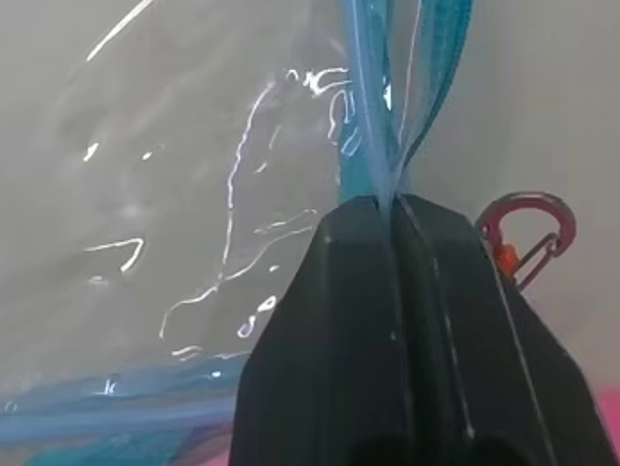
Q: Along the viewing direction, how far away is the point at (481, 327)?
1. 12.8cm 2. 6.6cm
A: 2
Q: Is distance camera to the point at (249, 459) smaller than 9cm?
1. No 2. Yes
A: 2
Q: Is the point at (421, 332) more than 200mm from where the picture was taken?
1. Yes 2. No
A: 2
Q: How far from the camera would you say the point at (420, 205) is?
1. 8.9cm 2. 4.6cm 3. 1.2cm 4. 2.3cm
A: 1
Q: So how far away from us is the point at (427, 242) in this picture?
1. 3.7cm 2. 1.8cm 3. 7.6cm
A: 3
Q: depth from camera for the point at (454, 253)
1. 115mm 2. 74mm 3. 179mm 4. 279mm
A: 2
